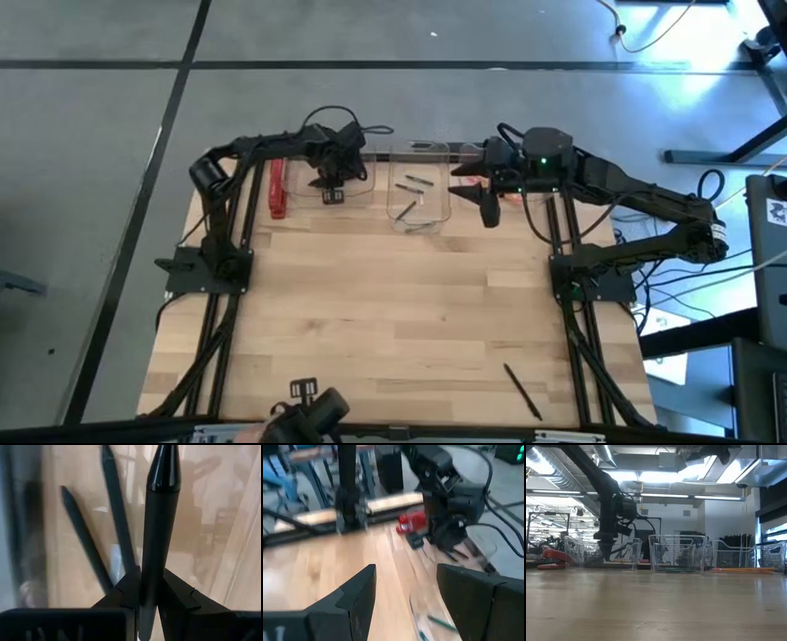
(1) Can you tell me the distance from the gripper's fingers to the black pen near (159, 515)?
Solution: 6.0 centimeters
